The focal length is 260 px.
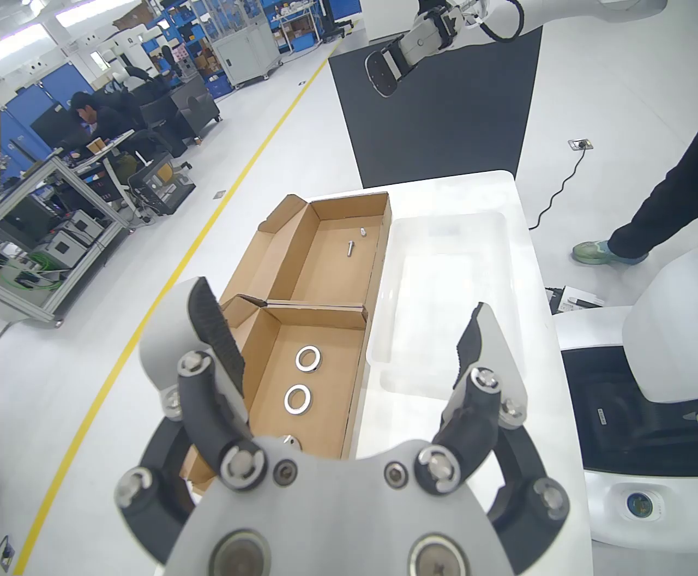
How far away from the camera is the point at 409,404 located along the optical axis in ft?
1.331

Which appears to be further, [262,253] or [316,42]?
[316,42]

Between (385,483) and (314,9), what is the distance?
25.290ft

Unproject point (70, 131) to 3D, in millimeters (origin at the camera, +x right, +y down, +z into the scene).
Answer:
(-2352, -1394, 2047)

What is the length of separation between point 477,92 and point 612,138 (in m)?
1.406

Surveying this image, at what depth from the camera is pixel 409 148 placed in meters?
1.189

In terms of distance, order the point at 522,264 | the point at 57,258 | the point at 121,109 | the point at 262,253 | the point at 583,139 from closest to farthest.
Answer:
the point at 522,264
the point at 262,253
the point at 583,139
the point at 57,258
the point at 121,109

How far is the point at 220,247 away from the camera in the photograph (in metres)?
2.044

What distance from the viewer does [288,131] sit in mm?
3044

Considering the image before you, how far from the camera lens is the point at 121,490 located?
0.063 m

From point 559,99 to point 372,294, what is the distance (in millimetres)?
2731

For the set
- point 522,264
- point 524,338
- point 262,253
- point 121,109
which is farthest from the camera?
point 121,109

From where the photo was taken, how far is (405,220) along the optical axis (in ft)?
1.844

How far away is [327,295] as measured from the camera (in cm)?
58.1

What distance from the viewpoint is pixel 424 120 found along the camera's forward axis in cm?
107.9

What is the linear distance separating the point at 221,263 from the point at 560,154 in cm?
242.6

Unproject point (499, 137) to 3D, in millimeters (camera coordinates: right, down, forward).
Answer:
(672, -656, 1067)

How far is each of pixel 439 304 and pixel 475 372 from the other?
42.6 centimetres

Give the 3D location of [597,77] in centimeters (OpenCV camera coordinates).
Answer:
(227.4, -189.9, 201.0)

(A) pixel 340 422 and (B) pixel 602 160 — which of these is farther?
(B) pixel 602 160

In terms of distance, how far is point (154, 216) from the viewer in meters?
2.716

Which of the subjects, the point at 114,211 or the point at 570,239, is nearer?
the point at 570,239

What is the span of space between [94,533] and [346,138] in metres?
3.271
